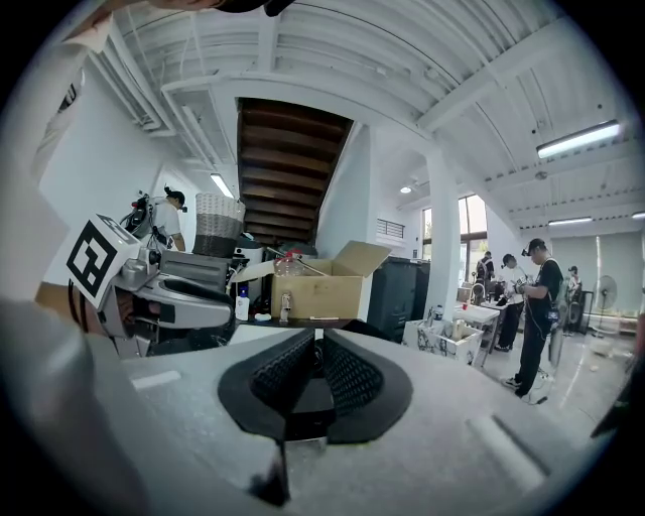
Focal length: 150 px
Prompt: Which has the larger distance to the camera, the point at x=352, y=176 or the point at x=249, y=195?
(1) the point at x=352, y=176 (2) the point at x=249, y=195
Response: (2)

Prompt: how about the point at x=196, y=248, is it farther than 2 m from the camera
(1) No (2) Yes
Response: (1)

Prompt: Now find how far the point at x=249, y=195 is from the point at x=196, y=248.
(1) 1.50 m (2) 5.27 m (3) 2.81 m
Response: (1)

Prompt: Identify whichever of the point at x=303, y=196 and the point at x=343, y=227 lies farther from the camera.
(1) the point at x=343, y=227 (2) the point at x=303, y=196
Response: (2)

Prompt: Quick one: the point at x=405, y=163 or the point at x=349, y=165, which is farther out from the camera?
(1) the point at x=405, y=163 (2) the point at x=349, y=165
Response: (1)

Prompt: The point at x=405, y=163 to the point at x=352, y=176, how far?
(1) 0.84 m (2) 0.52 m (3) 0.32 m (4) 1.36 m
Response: (4)

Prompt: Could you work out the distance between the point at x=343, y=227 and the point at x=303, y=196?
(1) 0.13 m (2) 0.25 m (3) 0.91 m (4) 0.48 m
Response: (3)

